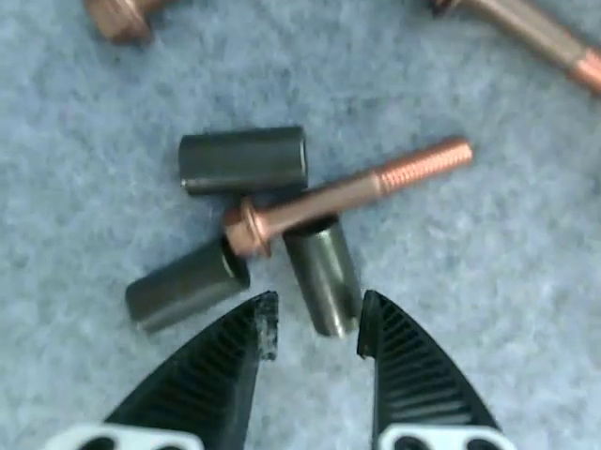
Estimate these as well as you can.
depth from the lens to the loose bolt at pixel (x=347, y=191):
122 mm.
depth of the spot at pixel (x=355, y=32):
118 mm.
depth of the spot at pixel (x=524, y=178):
130 mm.
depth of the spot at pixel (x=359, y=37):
118 mm.
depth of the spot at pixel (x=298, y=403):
152 mm.
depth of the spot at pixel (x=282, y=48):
119 mm.
